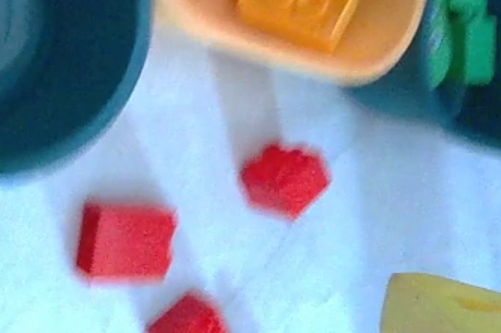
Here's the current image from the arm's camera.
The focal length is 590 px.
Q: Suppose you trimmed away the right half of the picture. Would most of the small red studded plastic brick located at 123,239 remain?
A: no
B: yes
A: B
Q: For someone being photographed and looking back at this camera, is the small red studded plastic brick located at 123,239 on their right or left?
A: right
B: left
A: A
